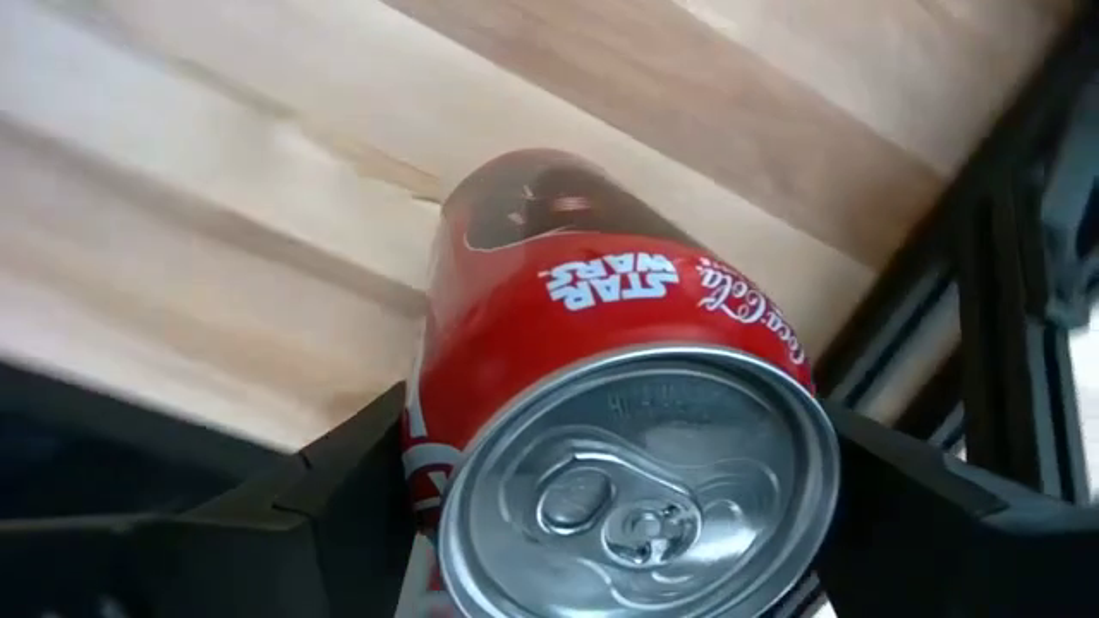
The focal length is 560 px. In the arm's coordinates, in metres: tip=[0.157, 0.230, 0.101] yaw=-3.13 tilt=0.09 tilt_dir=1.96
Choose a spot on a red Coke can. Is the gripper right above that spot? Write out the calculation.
Red Coke can: at (624, 452)
Spot straight below the gripper: (614, 403)
Offset right in the picture ≈ -0.003 m
Offset up in the picture ≈ 0.015 m (measured parallel to the ground, though from here the point appears below the landing spot)
Picture right, in the arm's axes = (cos(yaw), sin(yaw)) = (cos(-3.13), sin(-3.13)) = (-1.000, -0.012)
Picture up, in the arm's axes = (-sin(yaw), cos(yaw)) = (0.012, -1.000)
Move = offset right × picture right + offset up × picture up = -0.003 × (-1.000, -0.012) + 0.015 × (0.012, -1.000) = (0.003, -0.015) m
Goal = tip + move = (0.157, 0.230) + (0.003, -0.015) = (0.160, 0.215) m
Distance to move = √(0.003² + (-0.015)²) = 0.015 m
Lined up (within 0.02 m)? 0.015 < 0.02, so yes
